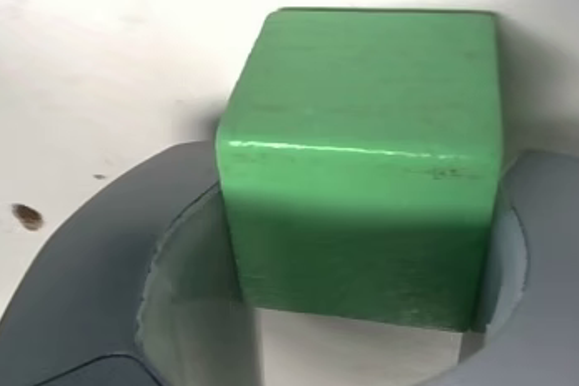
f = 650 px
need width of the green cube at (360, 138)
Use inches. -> 1.6 inches
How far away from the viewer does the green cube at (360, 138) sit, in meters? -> 0.091 meters
